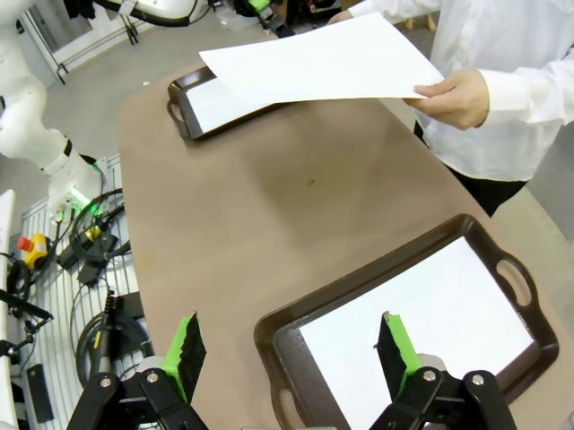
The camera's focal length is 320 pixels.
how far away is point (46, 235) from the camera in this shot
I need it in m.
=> I'd say 0.80 meters.
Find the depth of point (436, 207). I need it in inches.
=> The camera is 20 inches from point (436, 207).
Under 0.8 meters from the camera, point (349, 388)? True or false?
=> true
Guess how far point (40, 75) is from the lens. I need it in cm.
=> Approximately 293 centimeters.
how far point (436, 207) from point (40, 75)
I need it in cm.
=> Around 456 centimeters, point to point.
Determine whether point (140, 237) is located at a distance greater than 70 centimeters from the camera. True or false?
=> false
